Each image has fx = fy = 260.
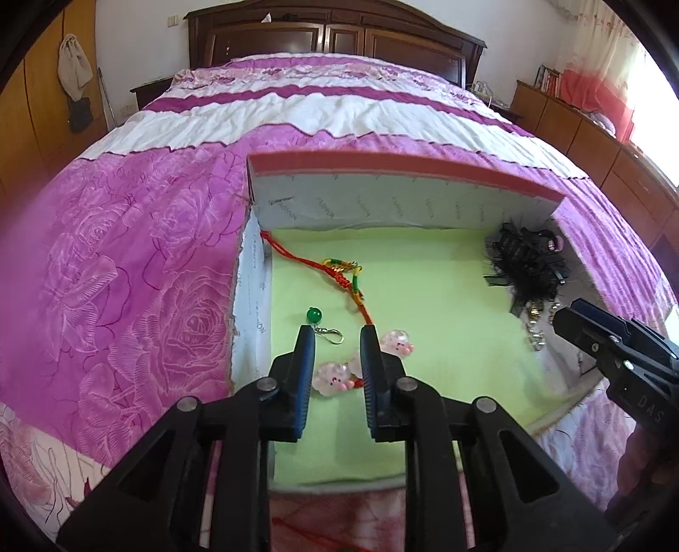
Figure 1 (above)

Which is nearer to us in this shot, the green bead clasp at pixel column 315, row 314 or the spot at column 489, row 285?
the green bead clasp at pixel column 315, row 314

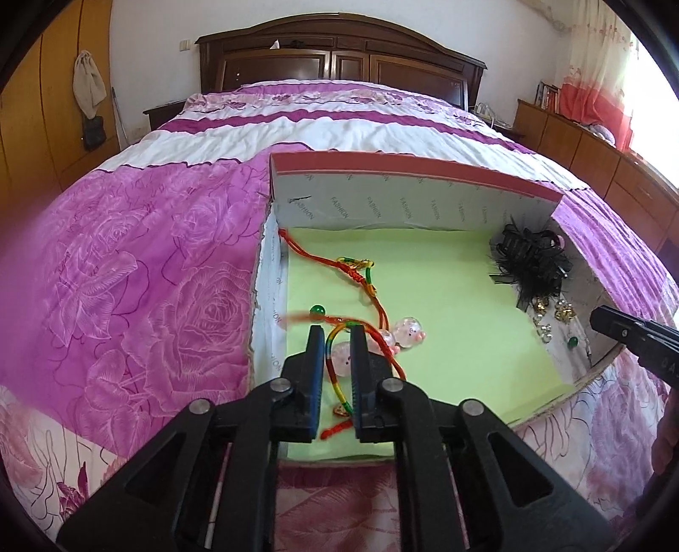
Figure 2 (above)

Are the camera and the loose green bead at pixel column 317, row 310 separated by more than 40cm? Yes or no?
no

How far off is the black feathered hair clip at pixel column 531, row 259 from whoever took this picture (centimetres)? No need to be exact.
~19cm

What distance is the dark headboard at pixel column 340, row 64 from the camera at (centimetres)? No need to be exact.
~128cm

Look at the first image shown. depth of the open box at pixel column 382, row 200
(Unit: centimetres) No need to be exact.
~17cm

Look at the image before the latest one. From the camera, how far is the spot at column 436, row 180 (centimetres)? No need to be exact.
~16cm

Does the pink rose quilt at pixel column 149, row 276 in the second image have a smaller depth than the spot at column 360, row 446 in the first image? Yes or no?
no

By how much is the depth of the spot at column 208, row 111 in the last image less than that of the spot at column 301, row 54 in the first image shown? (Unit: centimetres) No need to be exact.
22cm

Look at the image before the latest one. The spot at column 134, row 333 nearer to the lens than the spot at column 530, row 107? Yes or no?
yes

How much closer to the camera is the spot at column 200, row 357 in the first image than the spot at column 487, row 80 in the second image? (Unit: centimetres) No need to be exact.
124cm

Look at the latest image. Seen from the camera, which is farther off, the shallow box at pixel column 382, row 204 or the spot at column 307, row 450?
the shallow box at pixel column 382, row 204

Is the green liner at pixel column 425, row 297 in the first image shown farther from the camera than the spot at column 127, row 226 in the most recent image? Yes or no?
no

